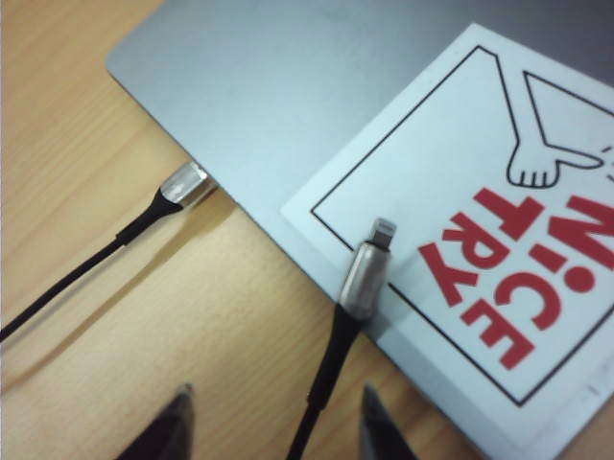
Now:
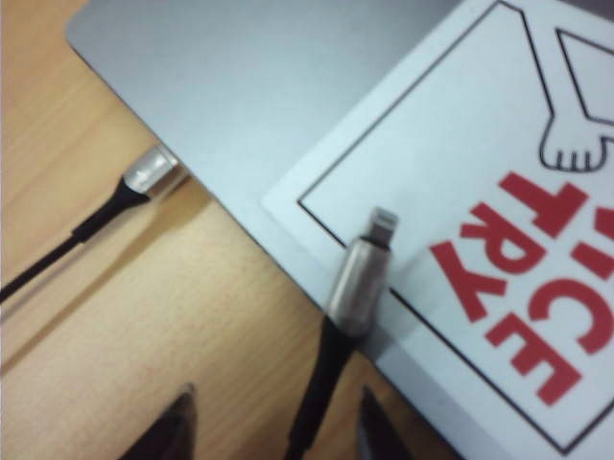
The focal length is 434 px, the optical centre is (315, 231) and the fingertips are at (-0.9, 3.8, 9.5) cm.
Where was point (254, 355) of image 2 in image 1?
[273, 338]
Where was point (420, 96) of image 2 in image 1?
[412, 125]
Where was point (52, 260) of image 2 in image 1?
[99, 260]
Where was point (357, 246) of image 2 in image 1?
[362, 248]
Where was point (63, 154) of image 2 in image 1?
[102, 168]
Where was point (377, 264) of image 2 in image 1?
[379, 263]
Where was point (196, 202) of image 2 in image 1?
[222, 210]
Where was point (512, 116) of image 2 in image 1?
[486, 143]
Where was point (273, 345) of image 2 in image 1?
[289, 330]
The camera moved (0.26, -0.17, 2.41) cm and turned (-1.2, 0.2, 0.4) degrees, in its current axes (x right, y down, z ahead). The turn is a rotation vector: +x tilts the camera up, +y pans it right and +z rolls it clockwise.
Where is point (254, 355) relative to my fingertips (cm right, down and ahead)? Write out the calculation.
Match in image 1: (273, 338)
Lens distortion: small
With the camera's turn undone = (273, 338) rotated by (1.2, -0.2, -0.4) degrees = (272, 329)
Parallax in y = 329 − 355 = -26 px
Pixels from centre = 329 − 231 = 98 px
Depth = (focal length × move down − pixels from centre × move ahead) / parallax = (434 × (-0.17) − 98 × 2.41) / (-26) = (-73.78 − 236.18) / (-26) = -309.96 / (-26) = 11.9 cm
Right of the camera = (x − centre x) × depth / focal length = (254 − 315) × 11.9 / 434 = -1.7 cm
Down from the camera = (y − centre y) × depth / focal length = (355 − 231) × 11.9 / 434 = 3.4 cm
From the fingertips = (right, down, depth) − fingertips = (-1.7, 3.4, 11.9) − (-0.9, 3.8, 9.5) = (-0.8, -0.4, 2.4) cm
Between the fingers? no
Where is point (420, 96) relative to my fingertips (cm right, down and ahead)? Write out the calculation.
Match in image 1: (412, 125)
Lens distortion: small
With the camera's turn undone = (412, 125) rotated by (1.2, -0.2, -0.4) degrees = (410, 115)
Parallax in y = 115 − 96 = 19 px
Pixels from centre = 115 − 231 = -116 px
Depth = (focal length × move down − pixels from centre × move ahead) / parallax = (434 × (-0.17) − (-116) × 2.41) / 19 = (-73.78 − (-279.56)) / 19 = 205.78 / 19 = 10.8 cm
Right of the camera = (x − centre x) × depth / focal length = (420 − 315) × 10.8 / 434 = 2.6 cm
Down from the camera = (y − centre y) × depth / focal length = (96 − 231) × 10.8 / 434 = -3.4 cm
From the fingertips = (right, down, depth) − fingertips = (2.6, -3.4, 10.8) − (-0.9, 3.8, 9.5) = (3.5, -7.2, 1.3) cm
Between the fingers? no
